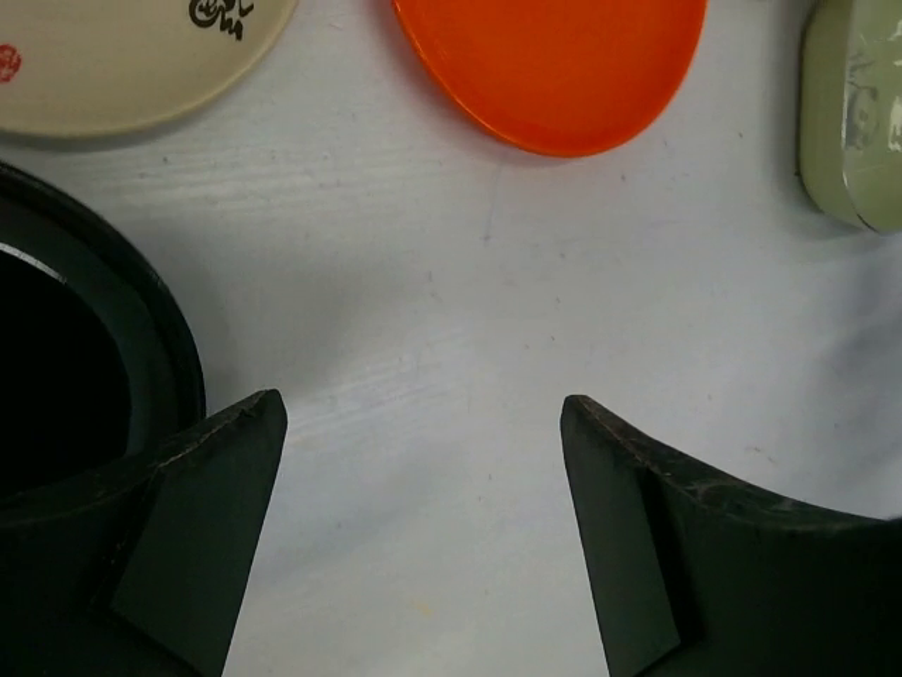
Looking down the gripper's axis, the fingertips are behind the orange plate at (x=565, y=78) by 0.148 metres.
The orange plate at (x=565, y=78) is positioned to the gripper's right.
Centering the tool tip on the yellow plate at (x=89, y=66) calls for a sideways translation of 0.098 metres left.
